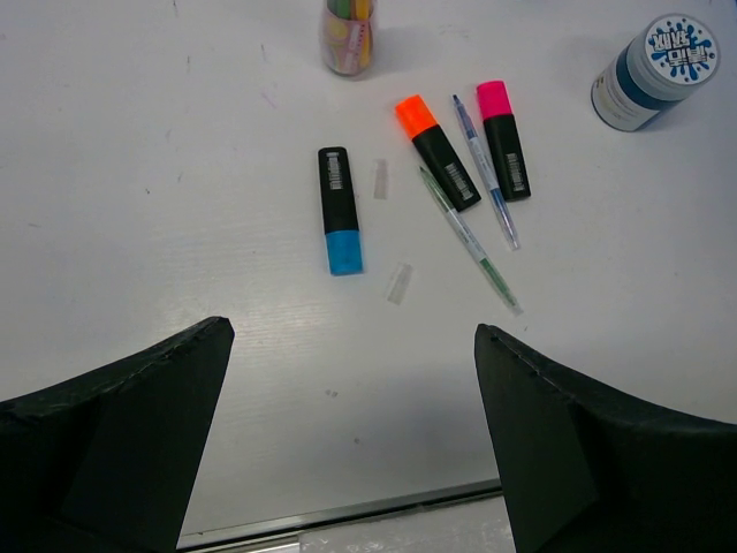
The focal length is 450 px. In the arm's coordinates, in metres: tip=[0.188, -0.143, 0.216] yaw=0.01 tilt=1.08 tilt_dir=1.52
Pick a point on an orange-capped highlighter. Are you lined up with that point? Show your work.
Orange-capped highlighter: pixel (416, 118)
Spot straight below the gripper: (330, 354)
Error right in the image ≈ 0.065 m
Error up in the image ≈ 0.193 m
Image right, in the arm's axes = (cos(yaw), sin(yaw)) = (cos(0.01), sin(0.01)) = (1.000, 0.010)
Image up, in the arm's axes = (-sin(yaw), cos(yaw)) = (-0.010, 1.000)
Move = error right · image right + error up · image up = 0.065 · (1.000, 0.010) + 0.193 · (-0.010, 1.000) = (0.063, 0.194) m
Goal = tip + move = (0.188, -0.143) + (0.063, 0.194) = (0.251, 0.051) m
Length of the move = √(0.063² + 0.194²) = 0.204 m
Lined up (within 0.02 m)? 0.204 ≥ 0.02, so no
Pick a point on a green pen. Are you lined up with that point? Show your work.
Green pen: pixel (458, 225)
Spot straight below the gripper: (330, 354)
Error right in the image ≈ 0.101 m
Error up in the image ≈ 0.105 m
Image right, in the arm's axes = (cos(yaw), sin(yaw)) = (cos(0.01), sin(0.01)) = (1.000, 0.010)
Image up, in the arm's axes = (-sin(yaw), cos(yaw)) = (-0.010, 1.000)
Move = error right · image right + error up · image up = 0.101 · (1.000, 0.010) + 0.105 · (-0.010, 1.000) = (0.100, 0.106) m
Goal = tip + move = (0.188, -0.143) + (0.100, 0.106) = (0.288, -0.037) m
Length of the move = √(0.100² + 0.106²) = 0.146 m
Lined up (within 0.02 m)? 0.146 ≥ 0.02, so no
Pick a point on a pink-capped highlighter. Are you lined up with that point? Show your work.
Pink-capped highlighter: pixel (498, 115)
Spot straight below the gripper: (330, 354)
Error right in the image ≈ 0.135 m
Error up in the image ≈ 0.200 m
Image right, in the arm's axes = (cos(yaw), sin(yaw)) = (cos(0.01), sin(0.01)) = (1.000, 0.010)
Image up, in the arm's axes = (-sin(yaw), cos(yaw)) = (-0.010, 1.000)
Move = error right · image right + error up · image up = 0.135 · (1.000, 0.010) + 0.200 · (-0.010, 1.000) = (0.133, 0.201) m
Goal = tip + move = (0.188, -0.143) + (0.133, 0.201) = (0.321, 0.058) m
Length of the move = √(0.133² + 0.201²) = 0.241 m
Lined up (within 0.02 m)? 0.241 ≥ 0.02, so no
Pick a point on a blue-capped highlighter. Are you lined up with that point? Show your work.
Blue-capped highlighter: pixel (336, 184)
Spot straight below the gripper: (330, 354)
Error right in the image ≈ 0.000 m
Error up in the image ≈ 0.133 m
Image right, in the arm's axes = (cos(yaw), sin(yaw)) = (cos(0.01), sin(0.01)) = (1.000, 0.010)
Image up, in the arm's axes = (-sin(yaw), cos(yaw)) = (-0.010, 1.000)
Move = error right · image right + error up · image up = 0.000 · (1.000, 0.010) + 0.133 · (-0.010, 1.000) = (-0.001, 0.133) m
Goal = tip + move = (0.188, -0.143) + (-0.001, 0.133) = (0.187, -0.010) m
Length of the move = √((-0.001)² + 0.133²) = 0.133 m
Lined up (within 0.02 m)? 0.133 ≥ 0.02, so no
